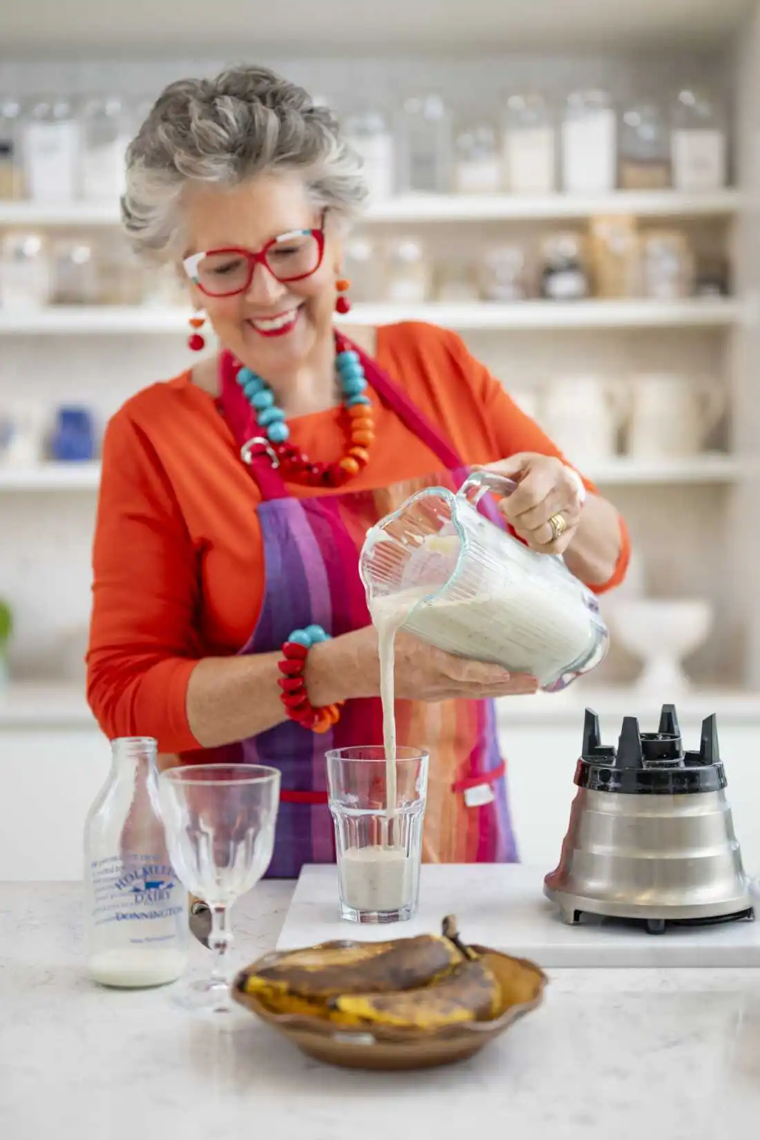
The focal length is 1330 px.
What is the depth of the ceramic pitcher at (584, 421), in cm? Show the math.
Opposite edges: (584, 374), (584, 469)
Physical span ≈ 21.6 cm
Span in the image = 469 - 374 = 95 px
Distance = focal length × physical span / span in the image = 1330 × 21.6 / 95 = 302.4 cm
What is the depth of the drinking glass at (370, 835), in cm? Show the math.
Opposite edges: (377, 746), (377, 924)
Physical span ≈ 15.2 cm
Span in the image = 924 - 746 = 178 px
Distance = focal length × physical span / span in the image = 1330 × 15.2 / 178 = 113.6 cm
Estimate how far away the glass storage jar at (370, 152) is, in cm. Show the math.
Opposite edges: (362, 112), (387, 199)
Physical span ≈ 20.3 cm
Span in the image = √((387 - 362)² + (199 - 112)²) = 91 px
Distance = focal length × physical span / span in the image = 1330 × 20.3 / 91 = 296.7 cm
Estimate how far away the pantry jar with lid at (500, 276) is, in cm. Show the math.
Opposite edges: (502, 243), (502, 303)
Physical span ≈ 13.7 cm
Span in the image = 303 - 243 = 60 px
Distance = focal length × physical span / span in the image = 1330 × 13.7 / 60 = 303.7 cm
